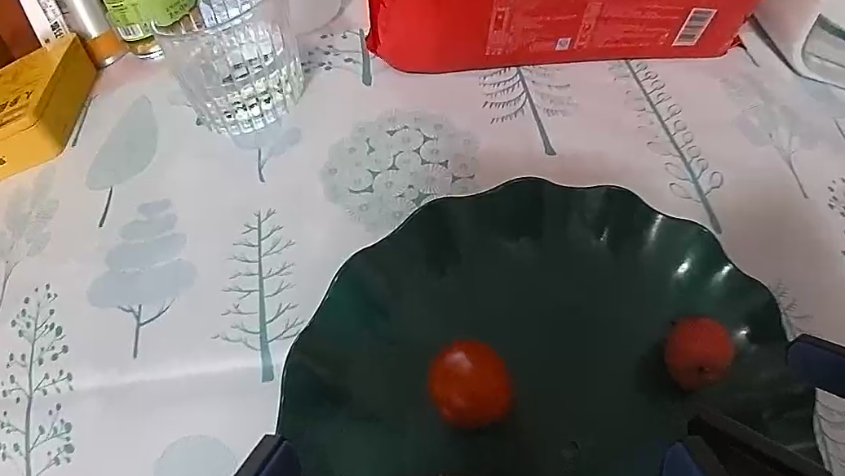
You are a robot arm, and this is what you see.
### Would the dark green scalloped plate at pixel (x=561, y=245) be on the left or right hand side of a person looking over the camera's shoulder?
right

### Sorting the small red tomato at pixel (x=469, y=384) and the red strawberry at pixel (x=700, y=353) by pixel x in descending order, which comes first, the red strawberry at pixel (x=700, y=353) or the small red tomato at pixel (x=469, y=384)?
the red strawberry

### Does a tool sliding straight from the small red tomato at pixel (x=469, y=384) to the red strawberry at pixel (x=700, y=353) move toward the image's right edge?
yes

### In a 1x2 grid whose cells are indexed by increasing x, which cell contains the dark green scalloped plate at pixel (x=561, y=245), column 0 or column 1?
column 1

